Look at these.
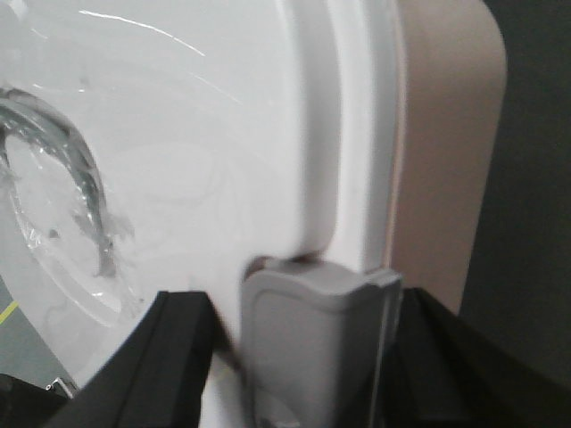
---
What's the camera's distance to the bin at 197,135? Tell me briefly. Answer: Estimated at 3.9 inches.
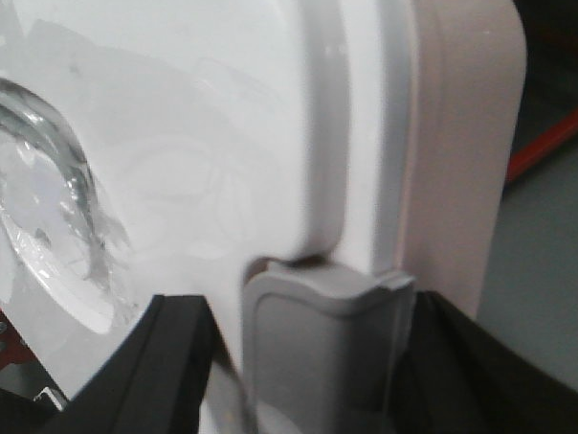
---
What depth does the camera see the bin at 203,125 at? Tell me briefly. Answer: The bin at 203,125 sits about 3.8 inches away.
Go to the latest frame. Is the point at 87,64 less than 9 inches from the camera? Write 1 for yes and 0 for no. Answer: 1
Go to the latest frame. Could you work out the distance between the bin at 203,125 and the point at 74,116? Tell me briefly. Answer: 2.2 inches or so.
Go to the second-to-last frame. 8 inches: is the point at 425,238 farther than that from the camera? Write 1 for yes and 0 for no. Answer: 0
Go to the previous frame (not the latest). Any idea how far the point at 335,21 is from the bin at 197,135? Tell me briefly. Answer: 1.6 inches or so.
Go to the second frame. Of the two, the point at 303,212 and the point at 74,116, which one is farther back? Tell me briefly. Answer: the point at 74,116
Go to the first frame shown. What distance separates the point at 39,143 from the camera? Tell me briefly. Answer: 6.0 inches or so.
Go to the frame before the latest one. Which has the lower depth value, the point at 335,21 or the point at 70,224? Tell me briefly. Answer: The point at 335,21 is closer to the camera.
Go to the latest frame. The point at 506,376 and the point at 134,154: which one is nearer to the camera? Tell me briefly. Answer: The point at 506,376 sits closer.
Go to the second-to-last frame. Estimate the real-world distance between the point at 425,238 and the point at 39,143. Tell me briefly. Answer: Approximately 5.1 inches.
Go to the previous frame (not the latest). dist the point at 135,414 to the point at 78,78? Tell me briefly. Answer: About 3.8 inches, straight-line.
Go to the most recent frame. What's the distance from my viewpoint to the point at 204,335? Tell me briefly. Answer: 4.2 inches.
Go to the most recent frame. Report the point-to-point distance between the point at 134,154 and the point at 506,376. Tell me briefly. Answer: Approximately 3.6 inches.
